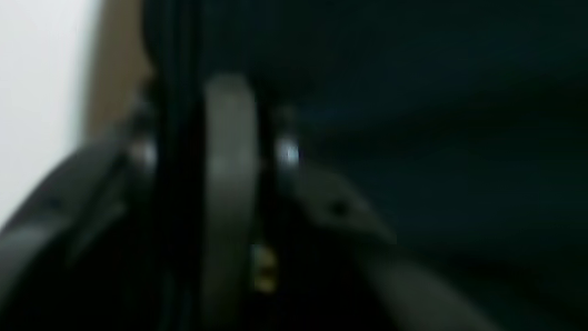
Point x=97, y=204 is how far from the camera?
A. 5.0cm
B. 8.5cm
B. 8.5cm

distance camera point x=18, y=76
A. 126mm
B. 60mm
A. 126mm

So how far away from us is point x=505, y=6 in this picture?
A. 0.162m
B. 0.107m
A. 0.162m

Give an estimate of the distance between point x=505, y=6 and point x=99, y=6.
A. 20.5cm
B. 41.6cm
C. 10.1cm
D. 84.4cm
C. 10.1cm

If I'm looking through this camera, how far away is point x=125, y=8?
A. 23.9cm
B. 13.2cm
B. 13.2cm

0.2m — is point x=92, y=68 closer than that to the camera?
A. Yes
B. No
A. Yes

